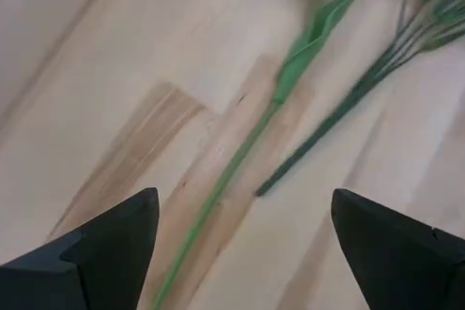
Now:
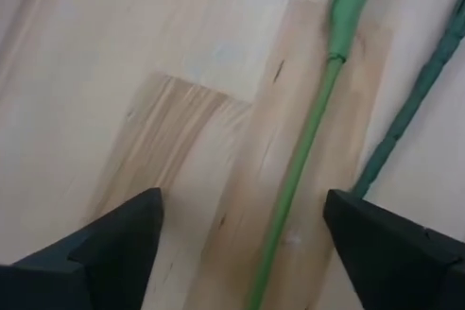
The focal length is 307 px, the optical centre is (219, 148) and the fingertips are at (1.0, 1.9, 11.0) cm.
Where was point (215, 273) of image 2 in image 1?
[170, 216]
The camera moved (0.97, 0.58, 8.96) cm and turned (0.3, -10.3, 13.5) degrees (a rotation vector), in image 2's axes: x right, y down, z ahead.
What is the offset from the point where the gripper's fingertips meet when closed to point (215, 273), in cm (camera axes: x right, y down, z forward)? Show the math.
Same point in image 1: (170, 216)
Lens distortion: small
Without the rotation = (170, 216) rotated by (-0.3, 10.3, -13.5) degrees = (242, 220)
Disparity in y = 220 − 273 = -53 px
Pixels from centre = 220 − 148 = 72 px
Depth = (focal length × move down − pixels from centre × move ahead) ÷ disparity = (307 × 0.58 − 72 × 8.96) ÷ (-53) = (178.06 − 645.12) ÷ (-53) = -467.06 ÷ (-53) = 8.8 cm
Right of the camera = (x − centre x) × depth ÷ focal length = (215 − 219) × 8.8 ÷ 307 = -0.1 cm
Down from the camera = (y − centre y) × depth ÷ focal length = (273 − 148) × 8.8 ÷ 307 = 3.6 cm
Offset = (right, down, depth) − fingertips = (-0.1, 3.6, 8.8) − (1.0, 1.9, 11.0) = (-1.1, 1.7, -2.2) cm
Would closing now pinch that exact spot? maybe
